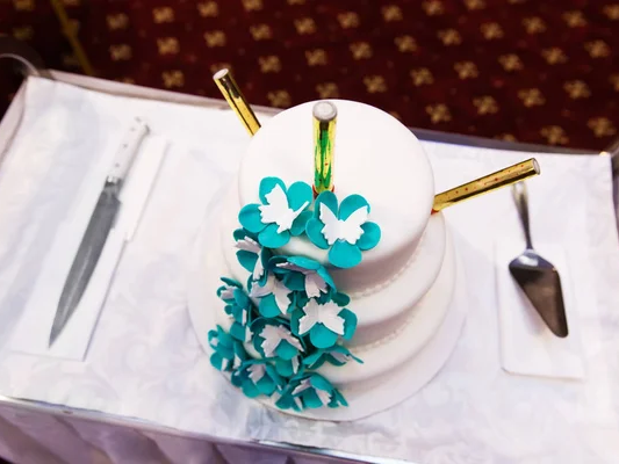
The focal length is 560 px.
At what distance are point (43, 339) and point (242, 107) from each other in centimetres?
43

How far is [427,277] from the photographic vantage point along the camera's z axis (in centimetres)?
62

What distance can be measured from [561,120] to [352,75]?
22.9 inches

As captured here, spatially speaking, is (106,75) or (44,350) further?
(106,75)

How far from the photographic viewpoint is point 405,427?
73cm

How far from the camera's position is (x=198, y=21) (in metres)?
1.65

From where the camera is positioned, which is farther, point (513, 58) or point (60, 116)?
point (513, 58)

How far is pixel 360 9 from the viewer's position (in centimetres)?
167

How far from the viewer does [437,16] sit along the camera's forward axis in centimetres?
167

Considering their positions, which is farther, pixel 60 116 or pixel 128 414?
pixel 60 116

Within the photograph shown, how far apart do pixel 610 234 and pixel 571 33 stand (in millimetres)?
1032

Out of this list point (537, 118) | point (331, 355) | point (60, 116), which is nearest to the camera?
point (331, 355)

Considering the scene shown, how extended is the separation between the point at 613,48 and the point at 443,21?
0.50m

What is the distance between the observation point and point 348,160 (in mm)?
570

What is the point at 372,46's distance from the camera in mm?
1618

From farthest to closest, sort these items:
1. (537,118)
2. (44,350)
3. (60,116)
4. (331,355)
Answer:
(537,118)
(60,116)
(44,350)
(331,355)

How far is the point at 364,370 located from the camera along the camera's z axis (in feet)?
2.18

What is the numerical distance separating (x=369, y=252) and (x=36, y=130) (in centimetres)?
67

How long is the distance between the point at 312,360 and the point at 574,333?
1.30 ft

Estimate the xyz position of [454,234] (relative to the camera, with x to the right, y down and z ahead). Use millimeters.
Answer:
(222, 4, 858)

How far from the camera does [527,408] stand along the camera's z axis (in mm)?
742

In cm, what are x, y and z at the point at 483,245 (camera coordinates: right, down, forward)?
(26, 2, 85)

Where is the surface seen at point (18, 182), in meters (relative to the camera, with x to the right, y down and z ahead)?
(-0.45, -0.08, 0.88)
